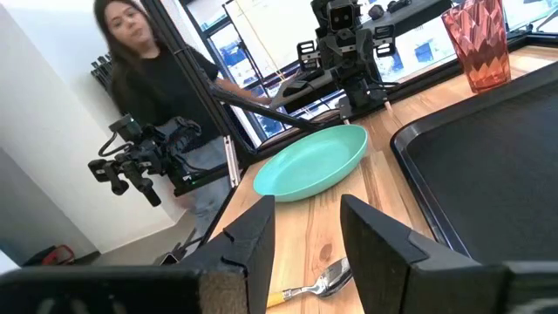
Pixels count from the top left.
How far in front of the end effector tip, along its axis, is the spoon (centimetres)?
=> Approximately 14.5 centimeters.
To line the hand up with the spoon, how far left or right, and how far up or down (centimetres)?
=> Right: 4.2 centimeters; down: 17.7 centimeters.
